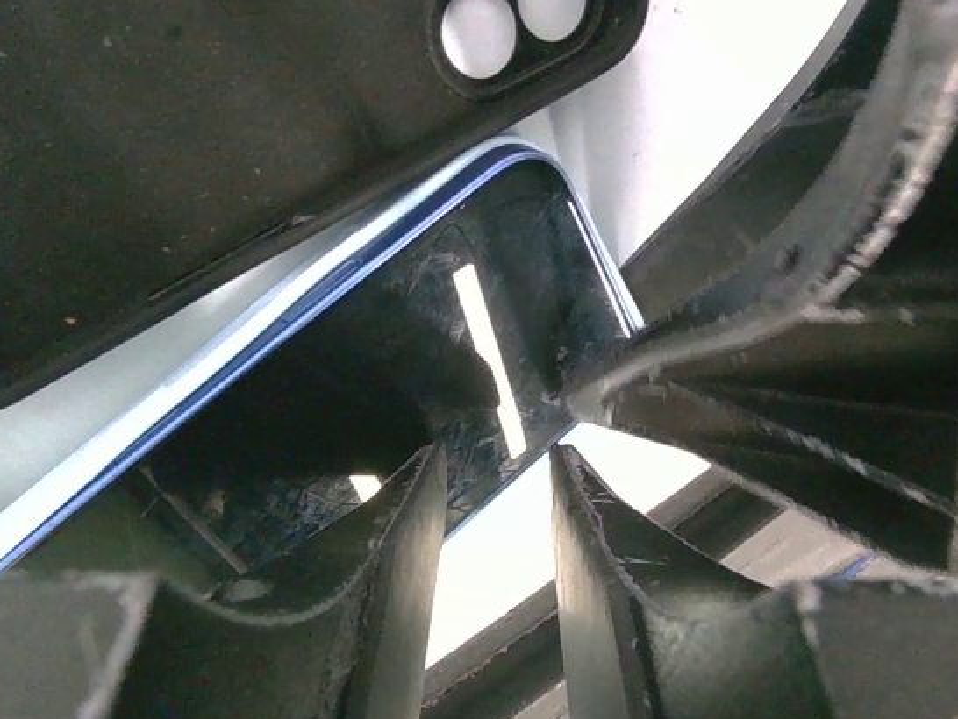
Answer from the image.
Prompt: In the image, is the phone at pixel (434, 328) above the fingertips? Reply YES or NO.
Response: YES

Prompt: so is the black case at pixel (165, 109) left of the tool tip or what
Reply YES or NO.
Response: YES

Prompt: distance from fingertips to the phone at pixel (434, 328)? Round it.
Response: About 1 inch

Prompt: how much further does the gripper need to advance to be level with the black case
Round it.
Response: About 1 inch

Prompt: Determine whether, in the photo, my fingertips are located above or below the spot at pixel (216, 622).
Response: Above

